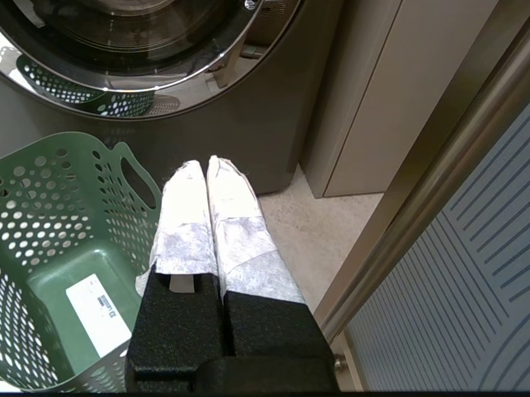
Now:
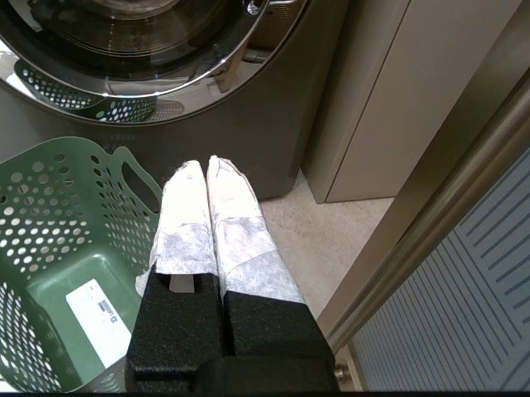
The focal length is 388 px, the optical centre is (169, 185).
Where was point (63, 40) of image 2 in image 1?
[65, 36]
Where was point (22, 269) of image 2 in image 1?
[23, 262]
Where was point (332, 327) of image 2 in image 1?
[327, 314]
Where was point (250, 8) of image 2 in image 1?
[247, 3]
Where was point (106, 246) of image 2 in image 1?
[107, 241]
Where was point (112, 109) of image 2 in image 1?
[113, 103]
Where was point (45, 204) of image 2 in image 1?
[47, 198]
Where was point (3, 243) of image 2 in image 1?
[5, 236]
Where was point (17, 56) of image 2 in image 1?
[19, 52]
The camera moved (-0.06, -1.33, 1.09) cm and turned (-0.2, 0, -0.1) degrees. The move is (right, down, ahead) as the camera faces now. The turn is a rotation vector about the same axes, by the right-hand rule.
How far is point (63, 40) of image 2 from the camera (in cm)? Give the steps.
Same point in image 1: (65, 36)
Lens distortion: small
With the camera's turn undone = (65, 36) rotated by (0.2, 0, 0.1) degrees = (65, 34)
Disparity in y = 34 - 40 = -6 px, too small to triangulate
Estimated depth ≈ 54.9 cm
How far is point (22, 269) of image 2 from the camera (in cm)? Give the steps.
Same point in image 1: (23, 262)
Lens distortion: small
With the camera's turn undone = (23, 262) rotated by (0.2, 0, 0.1) degrees = (23, 260)
Disparity in y = 260 - 269 = -9 px, too small to triangulate
Estimated depth ≈ 74.0 cm
